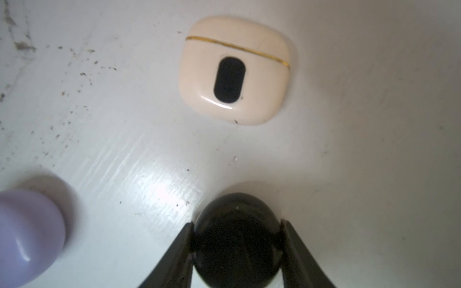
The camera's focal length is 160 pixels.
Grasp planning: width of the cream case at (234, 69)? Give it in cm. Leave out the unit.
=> 5.1
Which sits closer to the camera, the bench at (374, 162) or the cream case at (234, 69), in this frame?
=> cream case
